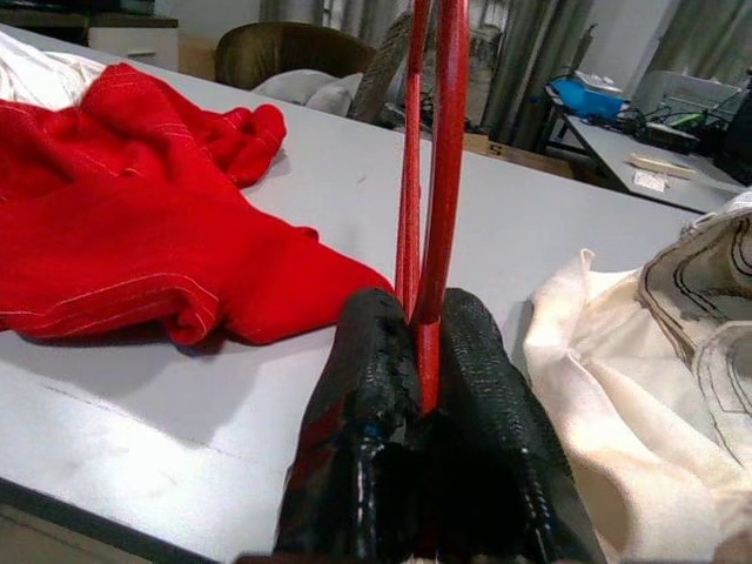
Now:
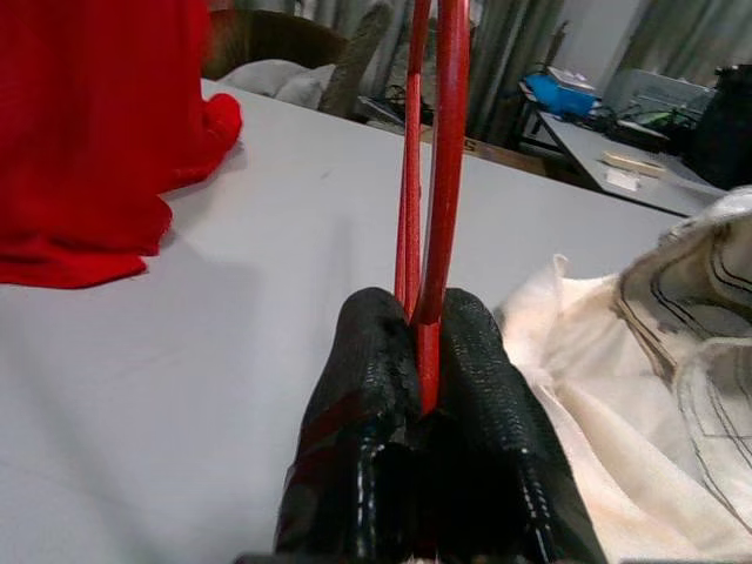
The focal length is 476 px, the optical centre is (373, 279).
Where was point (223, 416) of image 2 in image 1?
[287, 385]
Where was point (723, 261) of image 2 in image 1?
[742, 253]
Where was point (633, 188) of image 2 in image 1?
[662, 189]
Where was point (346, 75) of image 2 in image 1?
[373, 83]
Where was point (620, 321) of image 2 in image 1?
[644, 310]
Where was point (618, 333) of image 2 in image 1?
[642, 321]
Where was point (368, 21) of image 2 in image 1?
[395, 31]
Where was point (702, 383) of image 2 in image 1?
[721, 365]
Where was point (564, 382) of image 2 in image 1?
[591, 360]
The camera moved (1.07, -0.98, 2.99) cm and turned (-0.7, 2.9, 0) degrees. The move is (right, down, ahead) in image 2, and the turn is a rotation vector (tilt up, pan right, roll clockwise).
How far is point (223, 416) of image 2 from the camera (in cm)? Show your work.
In image 1: (287, 385)
Lens distortion: small
Corrected for the turn = (287, 385) rotated by (0.7, -2.9, 0) degrees = (262, 380)
Parallax in x = 262 − 223 = 39 px
Pixels from centre = 262 − 373 = -111 px
Depth = (focal length × move right − pixels from centre × move ahead) ÷ parallax = (476 × 1.07 − (-111) × 2.99) ÷ 39 = (509.32 − (-331.89)) ÷ 39 = 841.21 ÷ 39 = 21.6 cm
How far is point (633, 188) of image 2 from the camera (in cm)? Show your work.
In image 1: (662, 189)
Lens distortion: small
Corrected for the turn = (662, 189) rotated by (0.7, -2.9, 0) degrees = (631, 186)
Parallax in x = 631 − 633 = -2 px, too small to triangulate
Depth ≈ 78.8 cm
